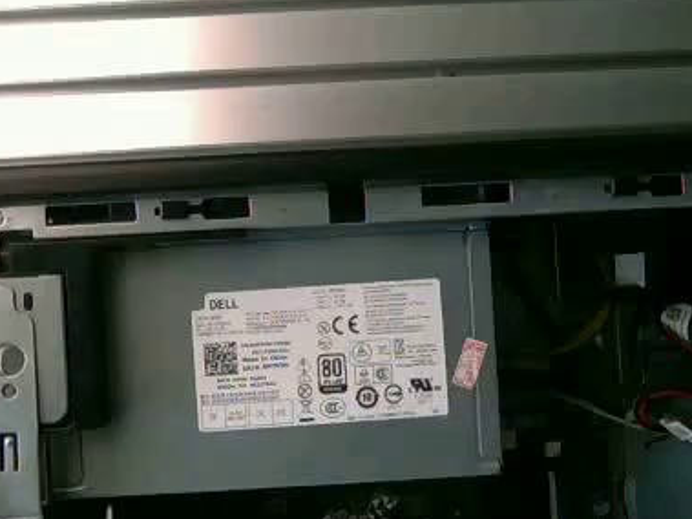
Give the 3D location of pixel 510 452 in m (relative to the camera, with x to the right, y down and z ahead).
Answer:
(0.081, 0.095, 0.360)

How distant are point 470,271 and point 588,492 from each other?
7.73 inches

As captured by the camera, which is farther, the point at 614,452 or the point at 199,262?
the point at 614,452

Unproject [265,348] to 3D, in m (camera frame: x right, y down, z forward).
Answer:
(-0.025, 0.027, 0.222)

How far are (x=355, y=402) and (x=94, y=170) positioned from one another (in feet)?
0.343

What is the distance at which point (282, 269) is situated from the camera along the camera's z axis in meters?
0.223

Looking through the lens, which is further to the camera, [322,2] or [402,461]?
[322,2]

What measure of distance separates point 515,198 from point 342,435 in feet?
0.292

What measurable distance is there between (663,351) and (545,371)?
59 mm

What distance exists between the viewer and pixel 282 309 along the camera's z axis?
0.223 metres

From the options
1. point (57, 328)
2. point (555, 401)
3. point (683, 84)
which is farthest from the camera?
point (683, 84)

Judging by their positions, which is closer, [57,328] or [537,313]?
[57,328]

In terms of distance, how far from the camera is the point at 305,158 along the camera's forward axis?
21.2cm

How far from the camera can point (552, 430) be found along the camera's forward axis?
0.365m

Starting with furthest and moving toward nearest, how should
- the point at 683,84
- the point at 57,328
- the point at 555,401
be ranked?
the point at 683,84 > the point at 555,401 > the point at 57,328

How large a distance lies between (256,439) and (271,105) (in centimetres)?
21.2

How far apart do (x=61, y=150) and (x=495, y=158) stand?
0.251 metres

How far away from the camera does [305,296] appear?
0.223 m

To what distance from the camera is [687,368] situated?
335 mm

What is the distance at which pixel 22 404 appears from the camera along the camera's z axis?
0.204 m

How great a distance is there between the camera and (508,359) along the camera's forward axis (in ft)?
1.232

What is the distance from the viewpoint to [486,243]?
0.746ft

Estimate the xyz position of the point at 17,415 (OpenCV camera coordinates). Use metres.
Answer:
(-0.095, 0.045, 0.204)
